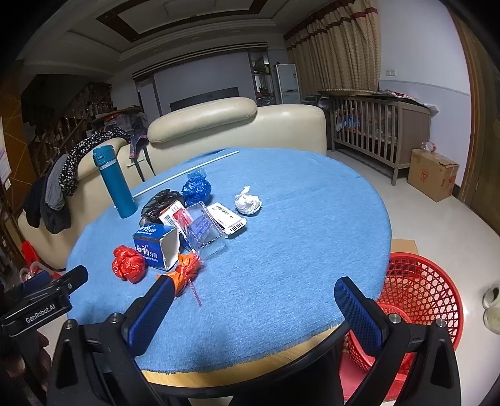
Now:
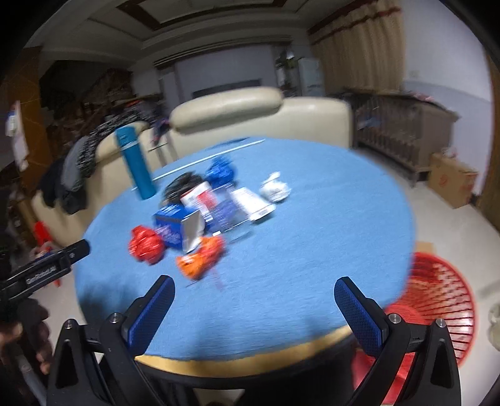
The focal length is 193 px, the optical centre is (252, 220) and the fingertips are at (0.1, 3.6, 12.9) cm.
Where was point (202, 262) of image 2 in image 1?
[181, 278]
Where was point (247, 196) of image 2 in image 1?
[220, 212]
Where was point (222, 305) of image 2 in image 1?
[202, 320]
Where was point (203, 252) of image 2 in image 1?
[181, 269]
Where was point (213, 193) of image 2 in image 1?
[188, 210]
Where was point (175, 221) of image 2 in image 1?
[153, 241]
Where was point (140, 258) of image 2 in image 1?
[123, 278]
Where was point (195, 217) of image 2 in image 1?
[172, 235]
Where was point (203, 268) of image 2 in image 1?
[182, 285]
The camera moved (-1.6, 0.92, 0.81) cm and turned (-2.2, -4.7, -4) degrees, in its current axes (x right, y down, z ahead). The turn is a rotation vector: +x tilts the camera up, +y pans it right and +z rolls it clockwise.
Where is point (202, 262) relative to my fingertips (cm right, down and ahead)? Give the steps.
In image 1: (181, 278)
Lens distortion: small
Without the rotation = (181, 278) rotated by (2.2, 4.7, 4) degrees = (196, 264)
Shift in x = 196 - 202 = -6 px, too small to triangulate
Depth ~ 24.4 cm
Right of the camera ~ -6.6 cm
Down from the camera ~ 5.5 cm
From the fingertips = (right, down, depth) - fingertips = (-6.6, 5.5, 24.4) - (0.1, 3.6, 12.9) = (-6.7, 1.9, 11.5) cm
Between the fingers? no
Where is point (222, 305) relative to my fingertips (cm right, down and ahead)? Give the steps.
In image 1: (202, 320)
Lens distortion: too large to triangulate
Depth ~ 20.6 cm
Right of the camera ~ -3.5 cm
Down from the camera ~ 9.8 cm
From the fingertips = (right, down, depth) - fingertips = (-3.5, 9.8, 20.6) - (0.1, 3.6, 12.9) = (-3.6, 6.2, 7.7) cm
Between the fingers? no
